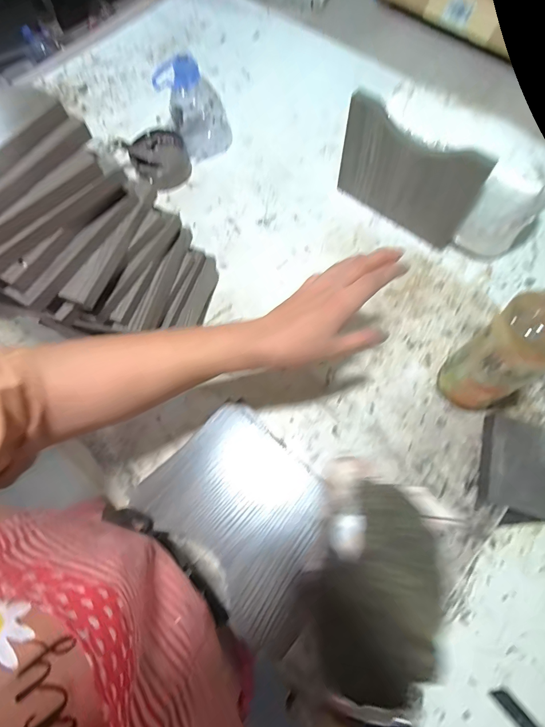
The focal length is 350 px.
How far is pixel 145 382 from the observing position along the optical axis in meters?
0.281

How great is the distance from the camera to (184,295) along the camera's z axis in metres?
0.448

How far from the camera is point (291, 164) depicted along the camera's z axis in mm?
600

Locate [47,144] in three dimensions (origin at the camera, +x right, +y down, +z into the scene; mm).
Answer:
(-176, -172, 274)

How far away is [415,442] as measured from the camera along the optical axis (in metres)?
0.426

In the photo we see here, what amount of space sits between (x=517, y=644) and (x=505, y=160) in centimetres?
54.7

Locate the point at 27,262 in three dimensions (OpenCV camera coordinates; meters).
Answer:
(-0.207, -0.085, 0.295)

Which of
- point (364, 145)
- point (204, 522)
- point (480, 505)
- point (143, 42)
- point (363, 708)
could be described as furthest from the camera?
point (143, 42)

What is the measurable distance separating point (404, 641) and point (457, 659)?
9.13 inches

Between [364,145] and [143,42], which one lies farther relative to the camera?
[143,42]

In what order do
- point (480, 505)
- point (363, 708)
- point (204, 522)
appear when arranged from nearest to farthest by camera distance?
1. point (363, 708)
2. point (204, 522)
3. point (480, 505)

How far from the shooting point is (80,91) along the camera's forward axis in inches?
27.68

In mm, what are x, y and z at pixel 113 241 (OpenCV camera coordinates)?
(-154, -119, 339)

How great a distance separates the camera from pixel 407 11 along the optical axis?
2.281 feet

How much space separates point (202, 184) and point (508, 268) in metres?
0.494

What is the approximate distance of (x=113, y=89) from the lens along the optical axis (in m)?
0.697

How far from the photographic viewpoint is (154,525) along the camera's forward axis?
340 millimetres

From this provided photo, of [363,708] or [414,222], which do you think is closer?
[363,708]

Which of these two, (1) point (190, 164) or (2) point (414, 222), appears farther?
(1) point (190, 164)

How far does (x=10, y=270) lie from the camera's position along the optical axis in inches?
11.38

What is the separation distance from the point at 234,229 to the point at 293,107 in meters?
0.302

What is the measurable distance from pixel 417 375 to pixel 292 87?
61.1 cm

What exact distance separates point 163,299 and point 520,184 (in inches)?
17.61
